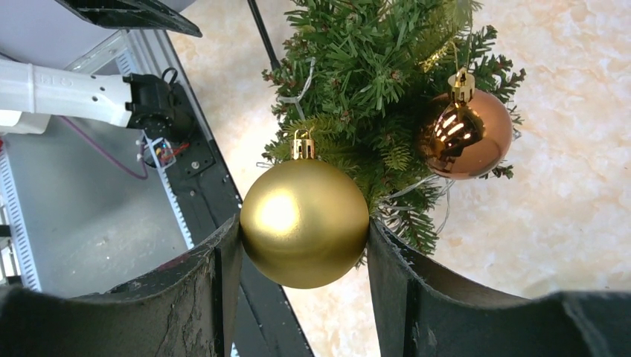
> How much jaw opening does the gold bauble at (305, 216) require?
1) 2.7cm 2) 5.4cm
2
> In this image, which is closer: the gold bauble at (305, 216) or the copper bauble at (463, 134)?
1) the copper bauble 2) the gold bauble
2
